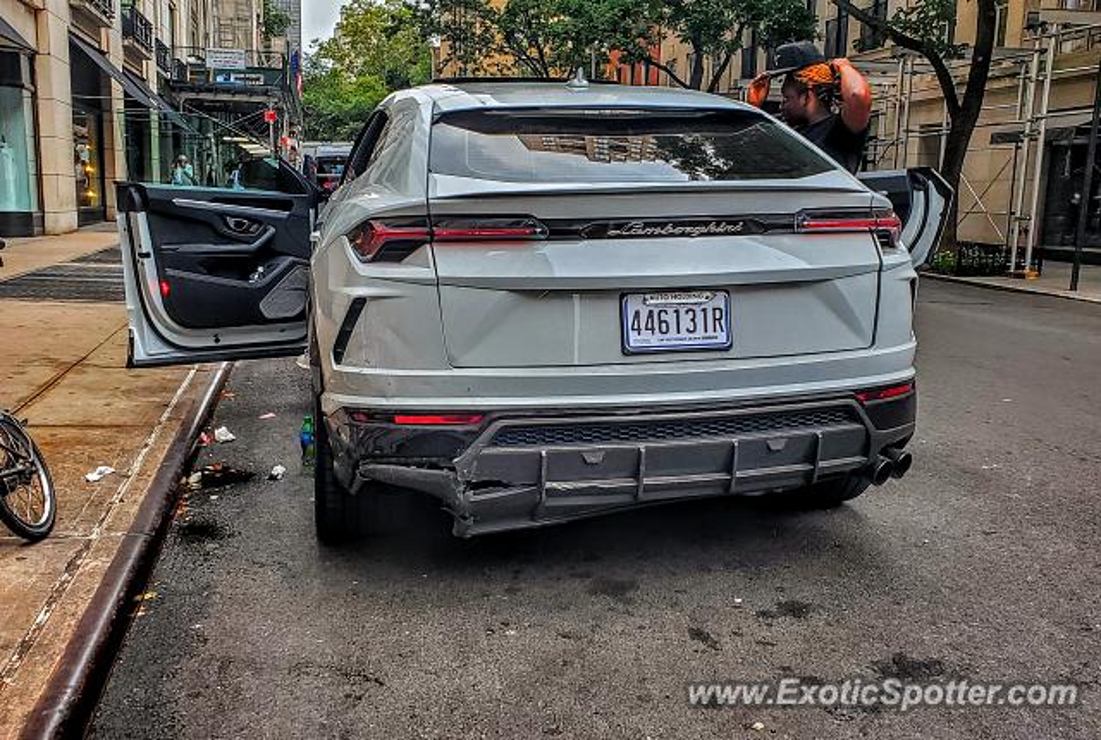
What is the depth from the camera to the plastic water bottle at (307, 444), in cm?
542.2
